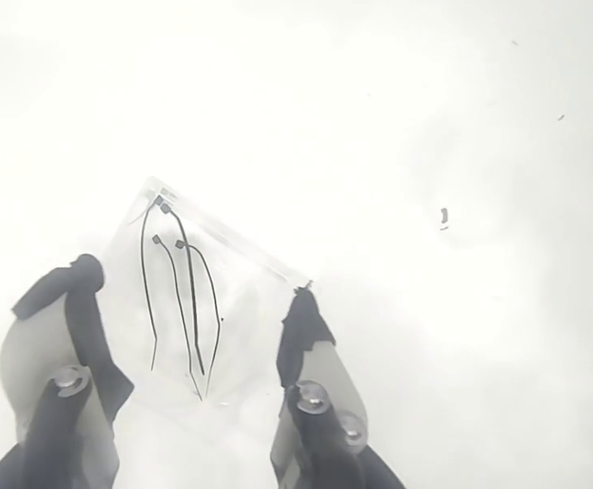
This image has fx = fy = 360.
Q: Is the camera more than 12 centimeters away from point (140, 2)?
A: Yes
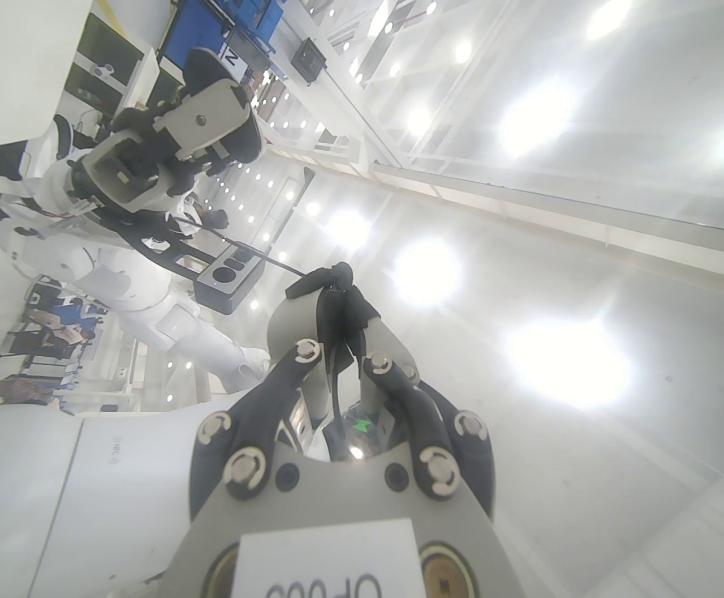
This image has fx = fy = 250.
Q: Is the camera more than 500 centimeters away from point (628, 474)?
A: No
